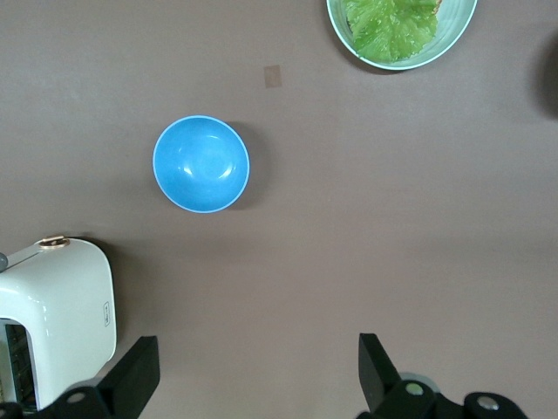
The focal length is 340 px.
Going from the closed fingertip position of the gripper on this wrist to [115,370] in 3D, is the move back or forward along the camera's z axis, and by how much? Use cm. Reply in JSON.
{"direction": "back", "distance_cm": 4.5}

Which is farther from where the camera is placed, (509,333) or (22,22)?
(509,333)

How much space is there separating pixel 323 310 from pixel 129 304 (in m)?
0.335

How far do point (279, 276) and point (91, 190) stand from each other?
33.2 cm

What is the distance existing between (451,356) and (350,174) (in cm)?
37.5

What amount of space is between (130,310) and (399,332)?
47.0 centimetres

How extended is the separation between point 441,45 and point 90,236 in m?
0.604

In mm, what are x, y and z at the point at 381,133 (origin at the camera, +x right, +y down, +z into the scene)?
(149, -119, 503)

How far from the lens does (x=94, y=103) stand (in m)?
0.504

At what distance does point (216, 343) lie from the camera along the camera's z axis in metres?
0.598

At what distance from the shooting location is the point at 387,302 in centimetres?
56.9

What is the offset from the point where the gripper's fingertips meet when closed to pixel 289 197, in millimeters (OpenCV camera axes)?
(23, -87, 367)

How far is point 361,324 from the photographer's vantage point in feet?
1.902

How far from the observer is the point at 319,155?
51.4 cm

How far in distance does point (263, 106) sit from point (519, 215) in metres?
0.432

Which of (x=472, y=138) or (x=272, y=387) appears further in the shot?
(x=272, y=387)

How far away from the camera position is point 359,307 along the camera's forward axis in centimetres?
57.2

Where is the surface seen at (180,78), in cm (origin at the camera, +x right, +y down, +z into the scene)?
(-14.9, -19.8, 49.3)

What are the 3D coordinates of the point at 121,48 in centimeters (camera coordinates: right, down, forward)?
(-23.2, -23.8, 48.4)

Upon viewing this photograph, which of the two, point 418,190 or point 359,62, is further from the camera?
point 418,190

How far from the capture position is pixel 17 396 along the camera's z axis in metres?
0.437

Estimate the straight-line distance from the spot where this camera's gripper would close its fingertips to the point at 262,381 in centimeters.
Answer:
51.3

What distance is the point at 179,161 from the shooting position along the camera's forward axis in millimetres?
501

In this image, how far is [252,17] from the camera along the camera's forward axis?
47.0 centimetres

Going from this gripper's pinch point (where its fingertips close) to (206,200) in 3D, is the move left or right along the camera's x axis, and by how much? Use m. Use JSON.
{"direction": "left", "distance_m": 0.102}
